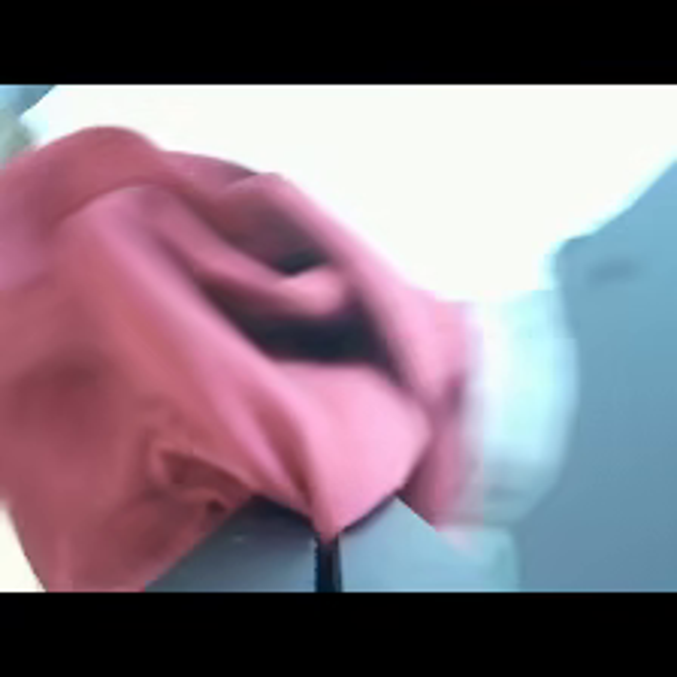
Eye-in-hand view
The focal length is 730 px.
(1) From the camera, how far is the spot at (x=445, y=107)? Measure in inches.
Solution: 20 in
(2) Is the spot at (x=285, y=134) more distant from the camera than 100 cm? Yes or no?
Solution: no
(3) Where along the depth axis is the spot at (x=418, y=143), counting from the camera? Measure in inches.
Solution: 20 in
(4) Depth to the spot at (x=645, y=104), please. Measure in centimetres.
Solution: 50 cm
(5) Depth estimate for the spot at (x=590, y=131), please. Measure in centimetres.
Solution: 49 cm
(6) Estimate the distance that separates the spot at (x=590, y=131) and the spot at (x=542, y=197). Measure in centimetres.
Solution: 7 cm
